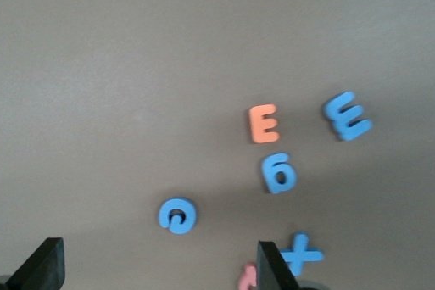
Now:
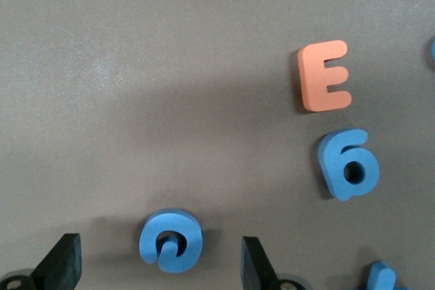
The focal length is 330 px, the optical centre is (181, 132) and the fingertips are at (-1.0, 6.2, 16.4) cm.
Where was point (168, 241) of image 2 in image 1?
[175, 215]
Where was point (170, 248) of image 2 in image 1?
[177, 219]
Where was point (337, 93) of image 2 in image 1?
[271, 133]
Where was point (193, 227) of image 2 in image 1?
[190, 207]
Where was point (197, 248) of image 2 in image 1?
[192, 219]
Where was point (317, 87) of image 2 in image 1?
[259, 129]
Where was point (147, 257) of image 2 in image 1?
[163, 224]
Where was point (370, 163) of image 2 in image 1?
[291, 172]
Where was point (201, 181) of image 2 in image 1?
[194, 180]
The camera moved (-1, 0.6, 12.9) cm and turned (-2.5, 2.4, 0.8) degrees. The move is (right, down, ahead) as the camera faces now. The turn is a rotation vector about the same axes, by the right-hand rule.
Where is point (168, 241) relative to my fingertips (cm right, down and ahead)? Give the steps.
Match in image 1: (175, 215)
Lens distortion: small
With the camera's turn undone = (175, 215) rotated by (2.5, -2.4, -0.8) degrees = (162, 200)
Disparity in y = 200 - 241 = -41 px
Pixels from centre = 200 - 132 = 68 px
Depth = (focal length * move down - pixels from centre * move ahead) / disparity = (330 * 0.6 - 68 * 12.9) / (-41) = (198 - 877.2) / (-41) = -679.2 / (-41) = 16.6 cm
Right of the camera = (x - centre x) * depth / focal length = (168 - 181) * 16.6 / 330 = -0.7 cm
Down from the camera = (y - centre y) * depth / focal length = (241 - 132) * 16.6 / 330 = 5.5 cm
Offset = (right, down, depth) - fingertips = (-0.7, 5.5, 16.6) - (-1.0, 6.2, 16.4) = (0.3, -0.7, 0.2) cm
If I closed now, would that point be between the fingertips? yes
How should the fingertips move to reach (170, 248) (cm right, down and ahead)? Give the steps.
Match in image 1: (177, 219)
Lens distortion: small
With the camera's turn undone = (177, 219) rotated by (2.5, -2.4, -0.8) degrees = (164, 204)
Disparity in y = 204 - 248 = -44 px
Pixels from centre = 204 - 132 = 72 px
Depth = (focal length * move down - pixels from centre * move ahead) / disparity = (330 * 0.6 - 72 * 12.9) / (-44) = (198 - 928.8) / (-44) = -730.8 / (-44) = 16.6 cm
Right of the camera = (x - centre x) * depth / focal length = (170 - 181) * 16.6 / 330 = -0.6 cm
Down from the camera = (y - centre y) * depth / focal length = (248 - 132) * 16.6 / 330 = 5.8 cm
Offset = (right, down, depth) - fingertips = (-0.6, 5.8, 16.6) - (-1.0, 6.2, 16.4) = (0.4, -0.4, 0.2) cm
If I closed now, would that point be between the fingertips? yes
